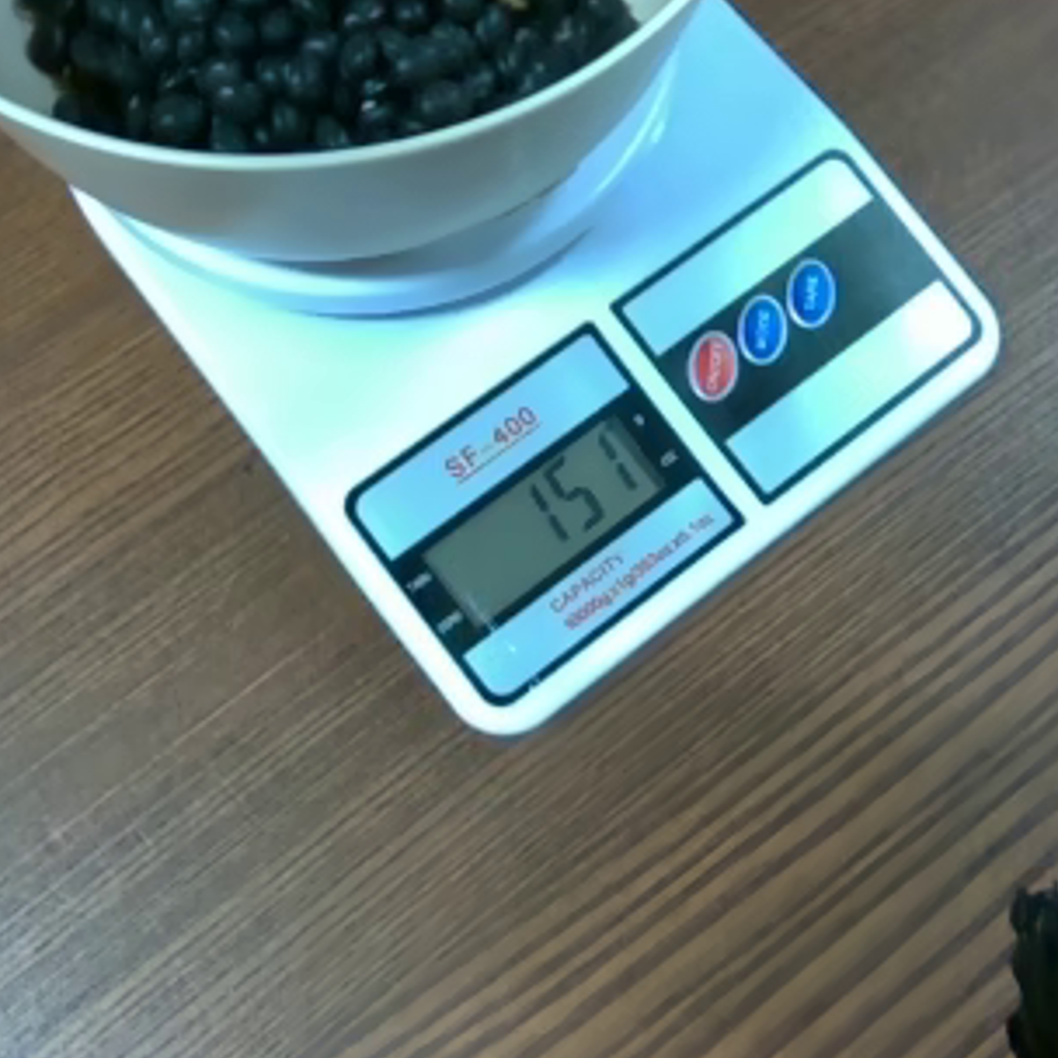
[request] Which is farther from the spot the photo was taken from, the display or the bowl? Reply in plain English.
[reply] The display is the more distant one.
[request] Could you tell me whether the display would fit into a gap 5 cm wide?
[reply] Yes.
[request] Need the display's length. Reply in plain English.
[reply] Best guess, 5.1 cm.
